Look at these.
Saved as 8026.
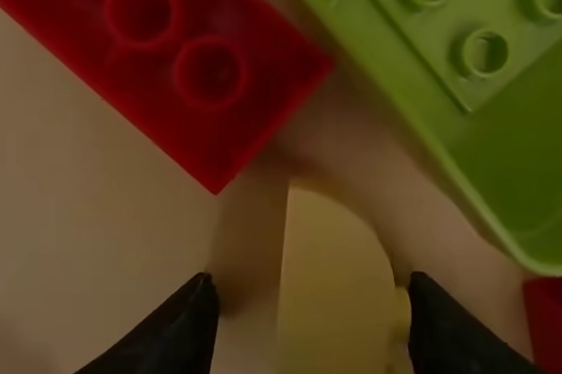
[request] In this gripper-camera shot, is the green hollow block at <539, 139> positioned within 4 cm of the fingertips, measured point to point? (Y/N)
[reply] N.
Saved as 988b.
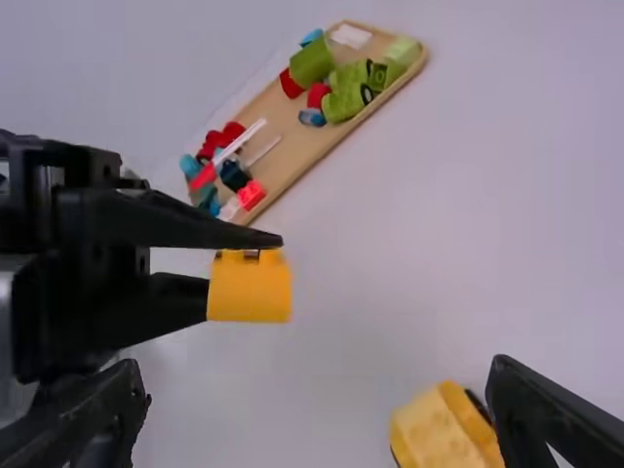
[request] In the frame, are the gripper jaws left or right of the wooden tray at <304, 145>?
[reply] right
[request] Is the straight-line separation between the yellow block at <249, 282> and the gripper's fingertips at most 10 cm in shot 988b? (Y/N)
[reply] Y.
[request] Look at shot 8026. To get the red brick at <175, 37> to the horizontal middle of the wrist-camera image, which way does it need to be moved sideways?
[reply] right
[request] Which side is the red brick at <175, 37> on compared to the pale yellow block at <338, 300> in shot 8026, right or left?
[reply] left
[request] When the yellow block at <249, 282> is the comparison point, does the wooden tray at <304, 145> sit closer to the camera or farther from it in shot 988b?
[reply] farther
